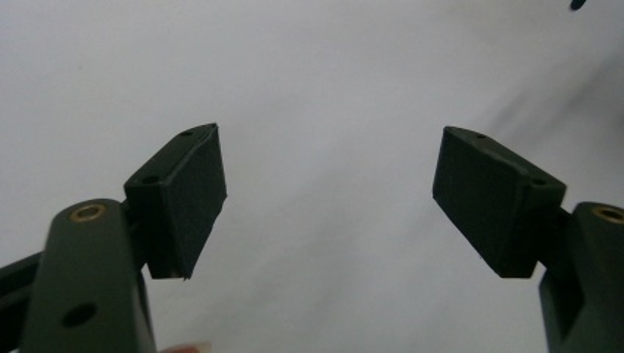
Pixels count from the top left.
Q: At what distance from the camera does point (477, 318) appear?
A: 15.8 centimeters
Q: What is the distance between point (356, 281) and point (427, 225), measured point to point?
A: 5.3 centimeters
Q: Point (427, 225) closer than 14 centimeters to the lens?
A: No
